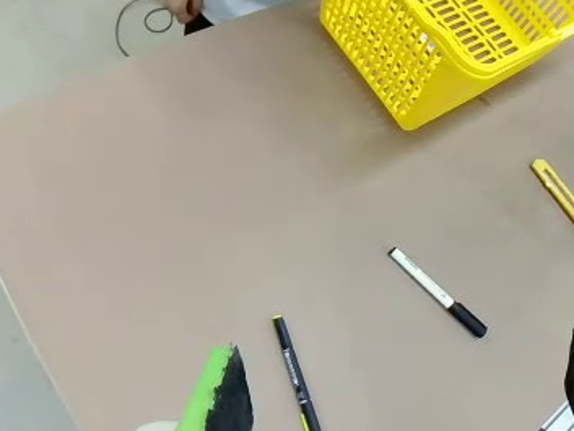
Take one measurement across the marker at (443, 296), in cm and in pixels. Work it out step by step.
Real size ≈ 13.7 cm
Edge pixels: (391, 249), (483, 333)
Size in pixels = √((483 - 391)² + (333 - 249)²) = 125 px
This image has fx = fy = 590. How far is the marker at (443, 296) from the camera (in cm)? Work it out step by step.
Depth = focal length · real size / size in pixels = 590 · 13.7 / 125 = 64.7 cm
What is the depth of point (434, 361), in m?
0.586
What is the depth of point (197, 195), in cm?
57.8
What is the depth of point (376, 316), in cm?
58.7
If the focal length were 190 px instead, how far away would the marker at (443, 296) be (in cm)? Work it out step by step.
Depth = focal length · real size / size in pixels = 190 · 13.7 / 125 = 20.8 cm
